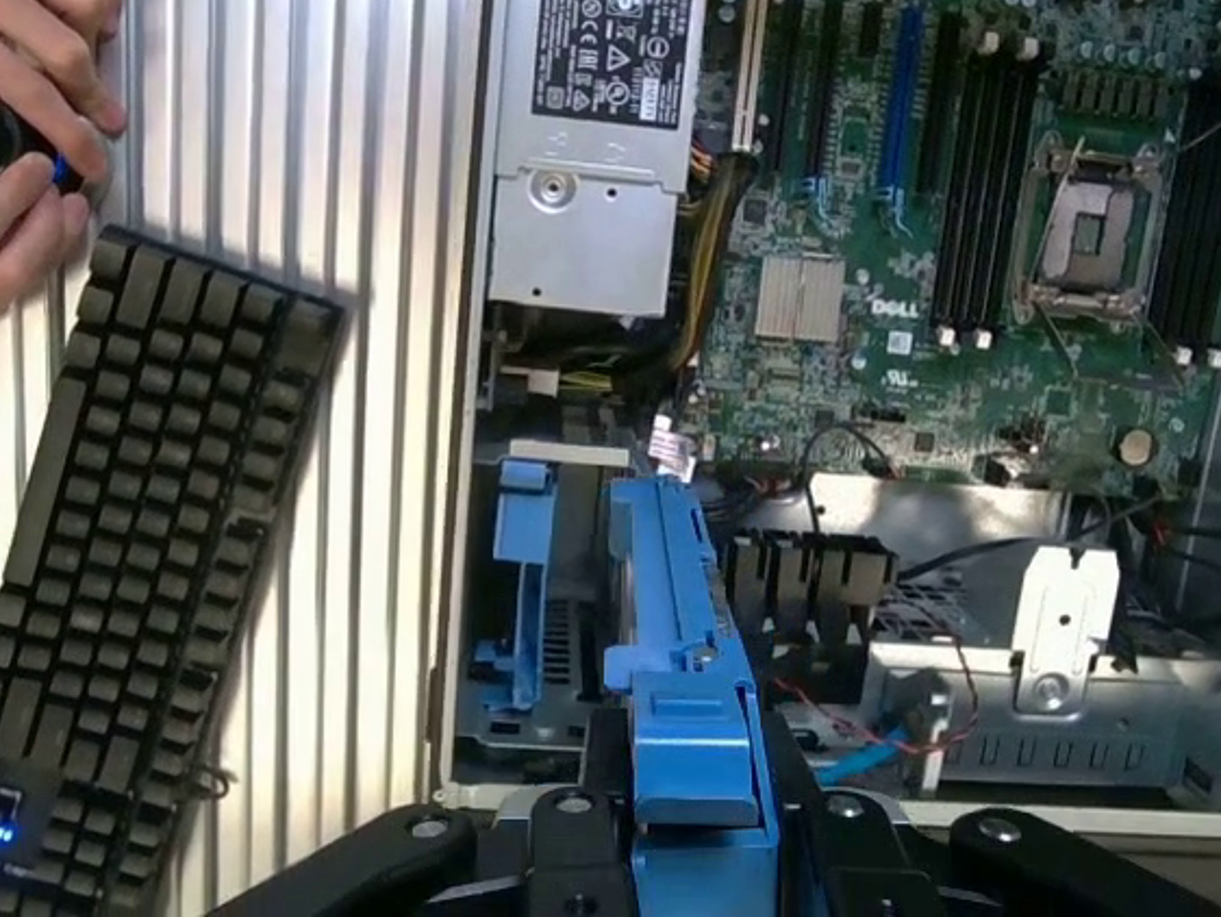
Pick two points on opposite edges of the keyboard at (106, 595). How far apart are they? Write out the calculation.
Real span ≈ 12.3 cm
Endpoints: (8, 566), (239, 636)
Span in pixels = sqrt((239 - 8)^2 + (636 - 566)^2) = 241 px
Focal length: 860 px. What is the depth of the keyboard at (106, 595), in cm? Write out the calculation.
Distance = focal length * real span / span in pixels = 860 * 12.3 / 241 = 43.9 cm
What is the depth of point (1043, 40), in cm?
44.2
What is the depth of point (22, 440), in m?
0.468
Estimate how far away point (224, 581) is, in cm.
45.1
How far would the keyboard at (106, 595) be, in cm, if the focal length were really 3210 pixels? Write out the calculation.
Distance = focal length * real span / span in pixels = 3210 * 12.3 / 241 = 163.8 cm
